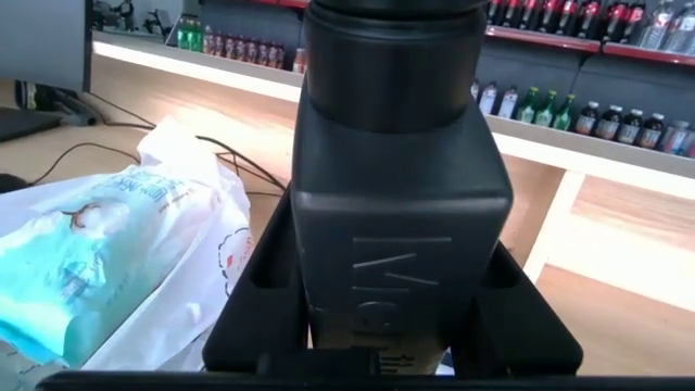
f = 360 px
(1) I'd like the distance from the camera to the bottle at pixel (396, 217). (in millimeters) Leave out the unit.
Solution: 56
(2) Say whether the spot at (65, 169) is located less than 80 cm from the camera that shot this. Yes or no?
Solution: yes
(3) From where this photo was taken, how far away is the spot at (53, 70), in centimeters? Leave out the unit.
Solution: 57.8
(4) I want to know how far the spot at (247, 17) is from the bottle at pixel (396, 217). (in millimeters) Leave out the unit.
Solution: 2427
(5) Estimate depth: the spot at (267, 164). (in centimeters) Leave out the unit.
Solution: 67.3
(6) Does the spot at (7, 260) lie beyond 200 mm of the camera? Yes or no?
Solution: yes
